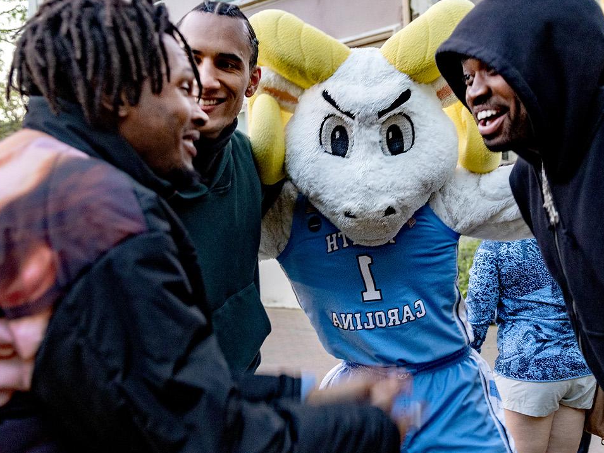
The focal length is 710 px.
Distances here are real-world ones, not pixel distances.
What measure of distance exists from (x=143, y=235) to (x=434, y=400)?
1.64m

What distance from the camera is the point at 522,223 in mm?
2817

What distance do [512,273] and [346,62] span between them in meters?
1.45

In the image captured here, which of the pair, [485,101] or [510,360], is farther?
[510,360]

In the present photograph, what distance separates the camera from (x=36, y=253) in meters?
1.16

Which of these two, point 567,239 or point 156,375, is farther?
point 567,239

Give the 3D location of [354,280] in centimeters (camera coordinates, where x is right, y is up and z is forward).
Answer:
(20, -21, 270)

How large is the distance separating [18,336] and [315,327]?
6.20 feet

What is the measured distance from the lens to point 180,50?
157 cm

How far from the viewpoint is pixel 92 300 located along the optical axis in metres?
1.16

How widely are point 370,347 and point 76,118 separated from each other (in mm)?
1597

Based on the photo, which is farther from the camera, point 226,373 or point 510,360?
point 510,360

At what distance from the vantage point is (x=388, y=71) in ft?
9.03

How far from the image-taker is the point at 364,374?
2.67m

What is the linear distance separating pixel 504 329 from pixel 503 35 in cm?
220

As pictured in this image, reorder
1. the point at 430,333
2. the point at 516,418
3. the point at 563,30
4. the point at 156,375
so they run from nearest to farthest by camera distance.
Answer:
the point at 156,375 < the point at 563,30 < the point at 430,333 < the point at 516,418

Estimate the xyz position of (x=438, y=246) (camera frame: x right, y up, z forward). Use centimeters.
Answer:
(53, -8, 273)

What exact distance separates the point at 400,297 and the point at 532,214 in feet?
2.26

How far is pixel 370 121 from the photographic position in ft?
8.75

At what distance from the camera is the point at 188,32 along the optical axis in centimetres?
253

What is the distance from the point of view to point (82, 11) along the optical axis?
58.0 inches

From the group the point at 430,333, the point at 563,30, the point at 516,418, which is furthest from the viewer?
the point at 516,418

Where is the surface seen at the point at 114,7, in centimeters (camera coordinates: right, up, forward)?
(-38, 44, 148)
